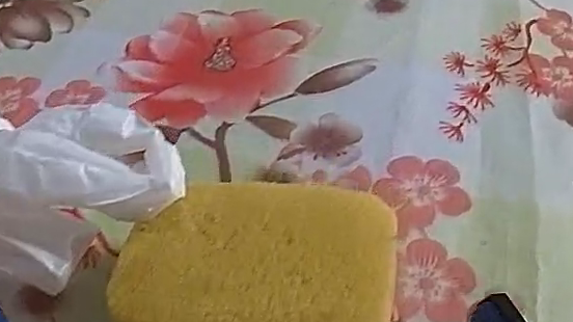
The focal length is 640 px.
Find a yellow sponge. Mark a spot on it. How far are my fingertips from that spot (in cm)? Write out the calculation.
Where the fingertips would meet: at (244, 316), depth: about 12.9 cm
Yellow sponge: at (252, 285), depth: about 14.5 cm
Forward = object depth - fingertip depth = 14.5 - 12.9 = 1.6 cm
Right of the fingertips: about 0.2 cm
Down from the fingertips: about -0.3 cm
Total distance = sqrt(forward^2 + right^2 + down^2) = sqrt(1.6^2 + 0.2^2 + (-0.3)^2) = 1.6 cm
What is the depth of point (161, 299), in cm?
14.5
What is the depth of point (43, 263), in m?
0.16
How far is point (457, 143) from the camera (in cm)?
20.9
